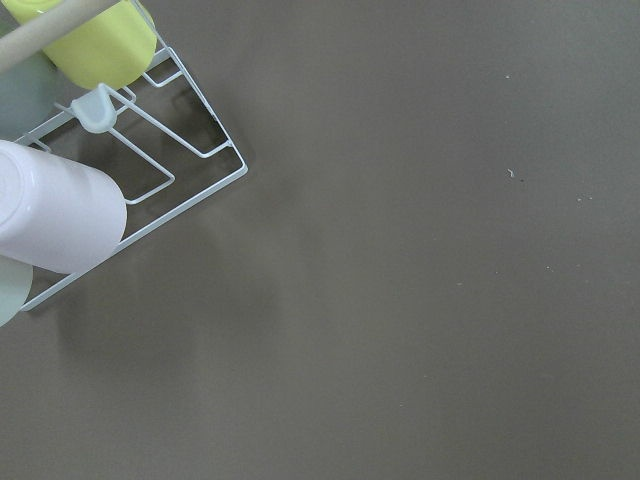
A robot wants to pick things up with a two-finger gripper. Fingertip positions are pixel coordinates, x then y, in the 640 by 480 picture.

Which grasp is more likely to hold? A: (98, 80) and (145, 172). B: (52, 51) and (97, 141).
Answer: A

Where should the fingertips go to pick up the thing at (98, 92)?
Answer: [[92, 154], [152, 99]]

